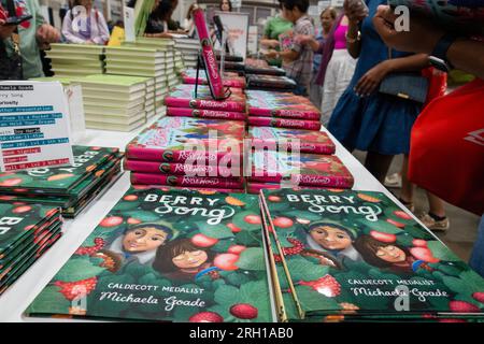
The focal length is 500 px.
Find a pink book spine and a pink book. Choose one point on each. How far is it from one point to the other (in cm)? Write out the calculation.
Pink book spine: pixel (180, 169), depth ≈ 78.2 cm
Pink book: pixel (189, 139), depth ≈ 83.3 cm
Difference across the image ≈ 5.2 cm
Depth difference = 83.3 - 78.2 = 5.1 cm
Straight-line distance = √(difference across the image² + depth difference²) = √(5.2² + 5.1²) = 7.3 cm
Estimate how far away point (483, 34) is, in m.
0.758
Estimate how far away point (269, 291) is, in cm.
62.0
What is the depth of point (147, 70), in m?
1.144
